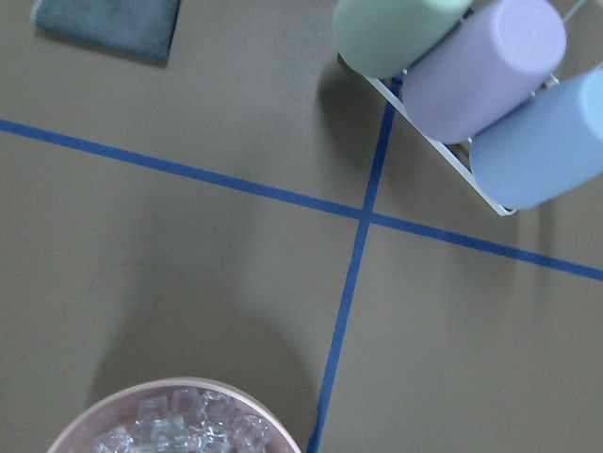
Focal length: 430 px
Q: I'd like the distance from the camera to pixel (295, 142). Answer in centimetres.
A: 39.5 centimetres
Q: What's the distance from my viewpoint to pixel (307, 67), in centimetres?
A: 39.8 centimetres
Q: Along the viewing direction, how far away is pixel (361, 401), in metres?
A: 0.391 metres
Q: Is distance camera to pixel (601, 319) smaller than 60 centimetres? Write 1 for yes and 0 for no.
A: 1
